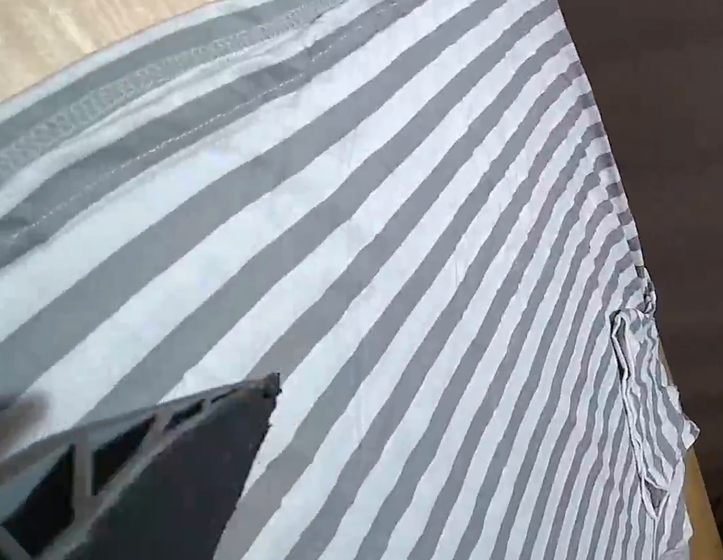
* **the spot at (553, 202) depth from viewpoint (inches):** 18.7
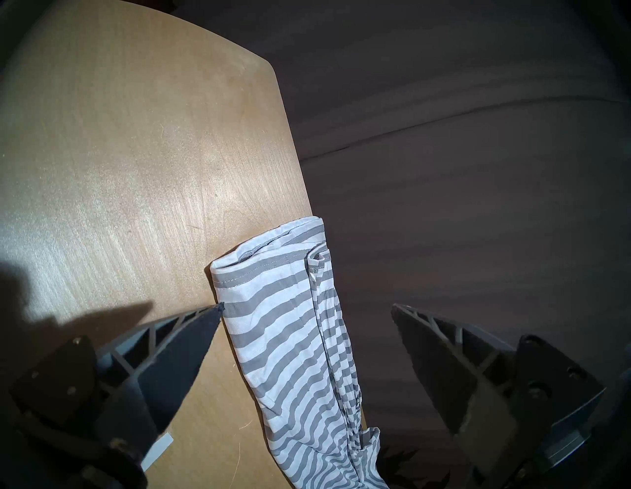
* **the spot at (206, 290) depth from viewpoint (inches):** 8.2
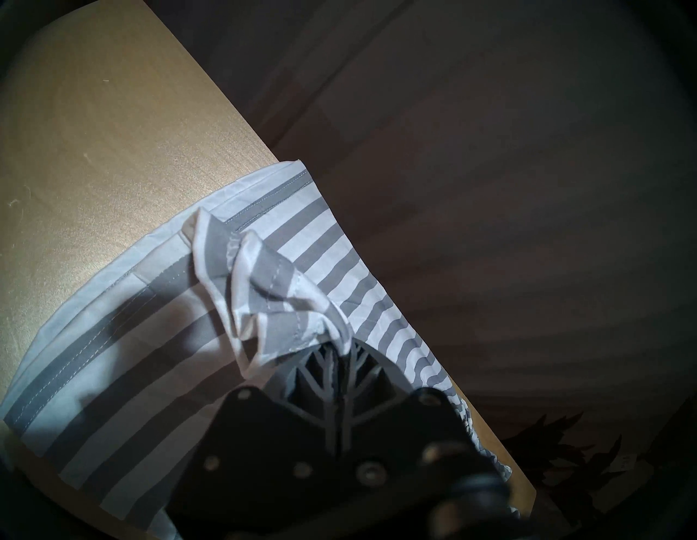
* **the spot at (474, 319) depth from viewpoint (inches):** 38.1
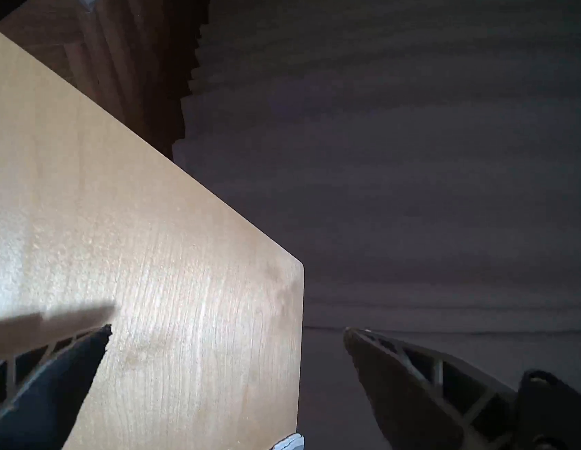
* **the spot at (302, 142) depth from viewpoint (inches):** 50.0
